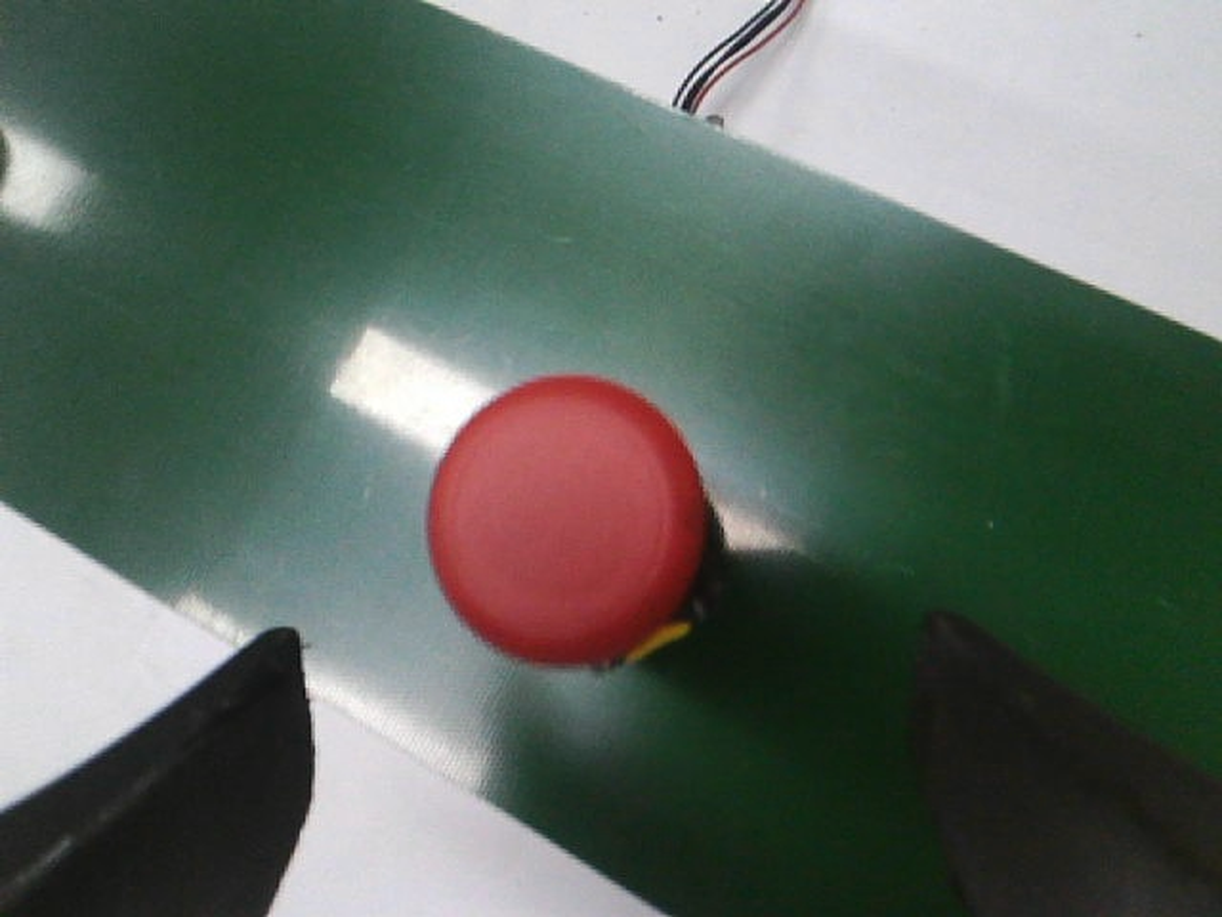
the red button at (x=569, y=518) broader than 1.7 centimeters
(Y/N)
Y
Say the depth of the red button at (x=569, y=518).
Around 12 centimeters
